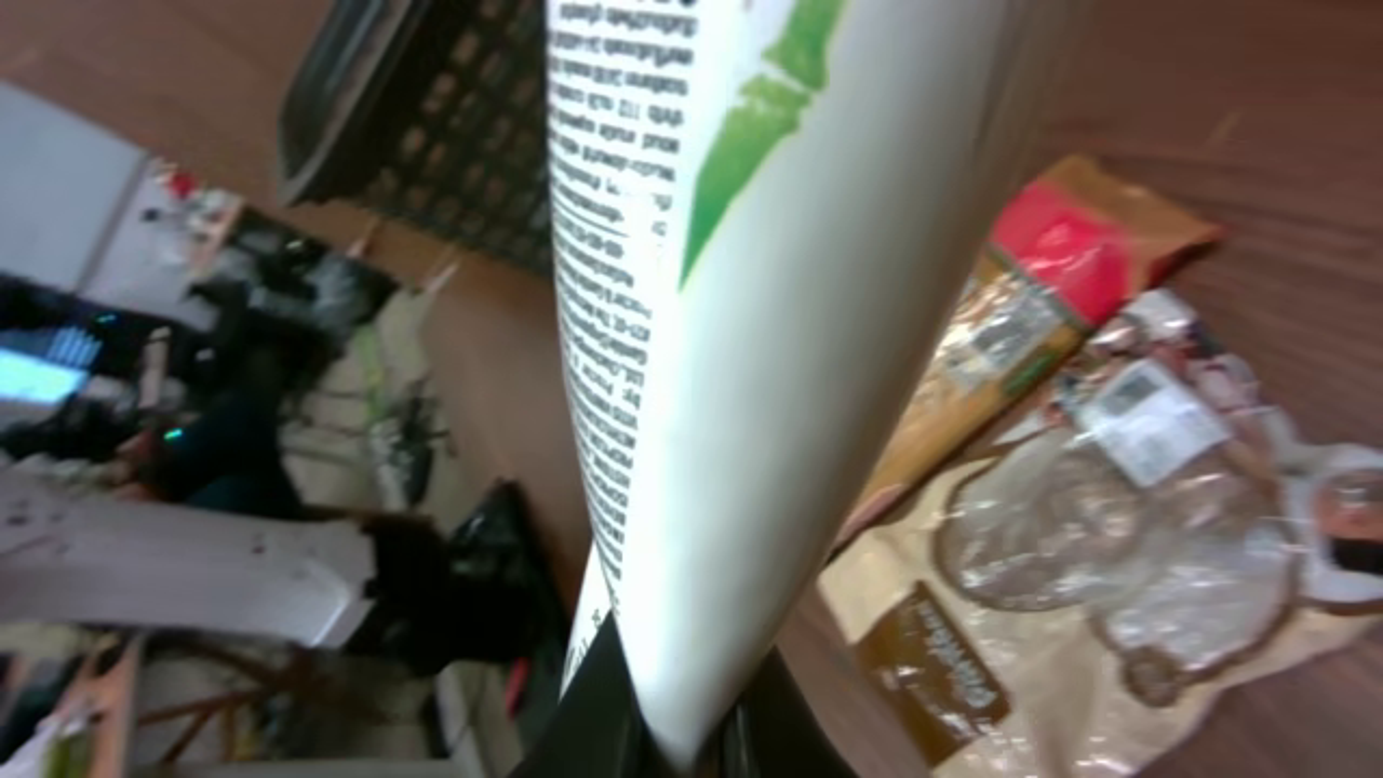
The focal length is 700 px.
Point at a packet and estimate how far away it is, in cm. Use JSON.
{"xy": [1077, 593], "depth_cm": 31.3}
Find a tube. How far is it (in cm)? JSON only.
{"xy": [785, 132], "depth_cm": 5.4}
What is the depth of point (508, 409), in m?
0.73
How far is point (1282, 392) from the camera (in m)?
0.30
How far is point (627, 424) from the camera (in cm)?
6.5
